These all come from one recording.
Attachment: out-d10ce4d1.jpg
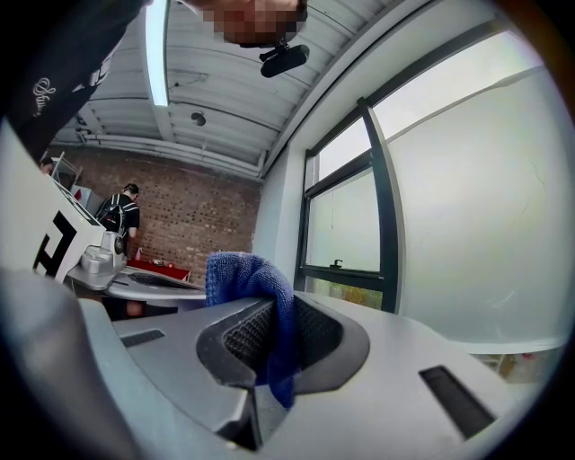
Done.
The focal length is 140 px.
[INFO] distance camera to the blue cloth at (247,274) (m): 0.10
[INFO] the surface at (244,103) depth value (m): 1.27
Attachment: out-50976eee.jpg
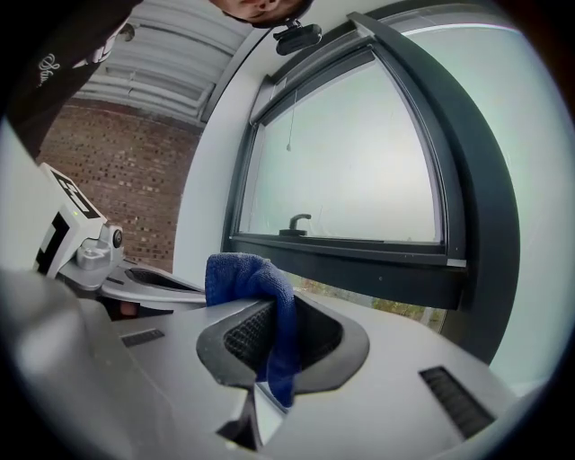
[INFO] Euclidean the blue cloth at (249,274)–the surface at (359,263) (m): 0.22
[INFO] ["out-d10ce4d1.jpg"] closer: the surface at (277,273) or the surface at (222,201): surface at (277,273)
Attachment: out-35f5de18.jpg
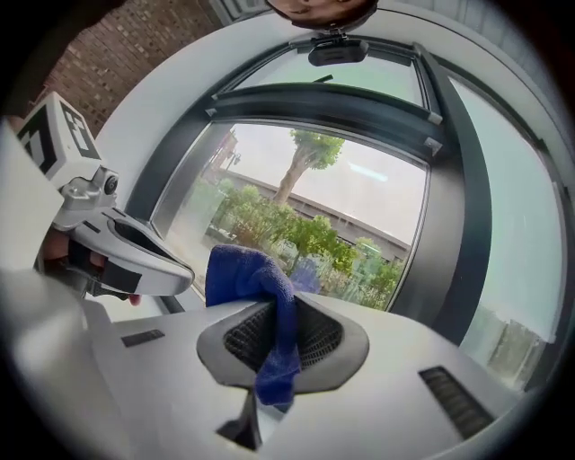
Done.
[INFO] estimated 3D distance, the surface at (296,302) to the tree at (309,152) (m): 0.37
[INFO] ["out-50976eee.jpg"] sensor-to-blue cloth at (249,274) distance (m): 0.10
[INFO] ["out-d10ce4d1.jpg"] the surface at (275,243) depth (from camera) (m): 1.30
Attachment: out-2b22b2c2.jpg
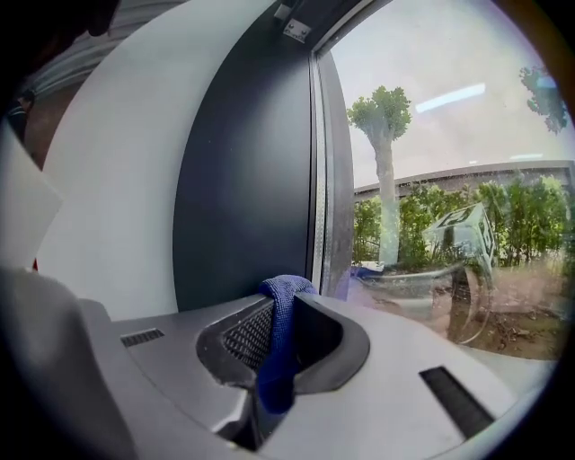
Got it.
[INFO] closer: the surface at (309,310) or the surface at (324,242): surface at (309,310)
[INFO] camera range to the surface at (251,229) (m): 0.10
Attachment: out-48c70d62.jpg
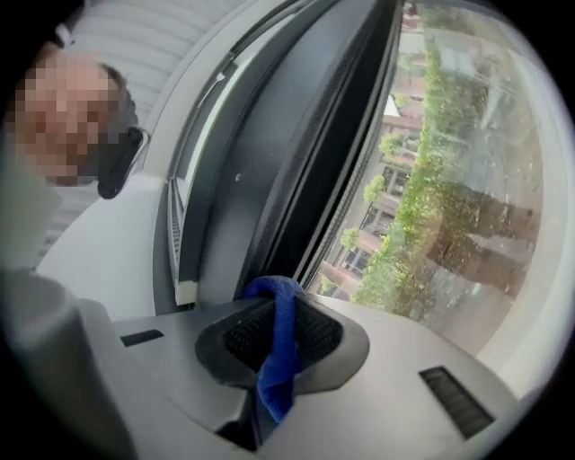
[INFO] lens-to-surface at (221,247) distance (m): 0.09
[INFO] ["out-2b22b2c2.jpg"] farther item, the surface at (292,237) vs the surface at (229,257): surface at (292,237)
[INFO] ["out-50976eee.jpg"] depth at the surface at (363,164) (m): 0.29
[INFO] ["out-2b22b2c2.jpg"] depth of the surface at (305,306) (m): 0.08
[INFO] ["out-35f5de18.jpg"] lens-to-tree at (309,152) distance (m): 0.34
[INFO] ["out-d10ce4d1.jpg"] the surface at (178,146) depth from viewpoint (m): 1.55
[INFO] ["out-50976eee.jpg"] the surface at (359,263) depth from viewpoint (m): 0.24
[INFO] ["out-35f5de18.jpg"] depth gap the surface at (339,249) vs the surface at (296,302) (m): 0.19
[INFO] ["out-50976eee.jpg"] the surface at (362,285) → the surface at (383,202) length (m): 0.18
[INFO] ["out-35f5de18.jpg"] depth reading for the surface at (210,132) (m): 0.49
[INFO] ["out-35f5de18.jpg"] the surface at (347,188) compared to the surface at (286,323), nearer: surface at (286,323)
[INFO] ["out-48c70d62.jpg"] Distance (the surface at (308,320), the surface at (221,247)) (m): 0.08
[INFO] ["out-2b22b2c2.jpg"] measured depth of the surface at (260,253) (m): 0.11
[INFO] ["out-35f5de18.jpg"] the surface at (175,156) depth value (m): 0.46
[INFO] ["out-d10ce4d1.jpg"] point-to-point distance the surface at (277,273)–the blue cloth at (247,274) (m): 0.02
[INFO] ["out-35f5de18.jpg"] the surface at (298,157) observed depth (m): 0.36
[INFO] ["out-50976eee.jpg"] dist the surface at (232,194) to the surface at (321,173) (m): 0.50
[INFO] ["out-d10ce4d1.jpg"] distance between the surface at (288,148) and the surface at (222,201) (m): 1.30
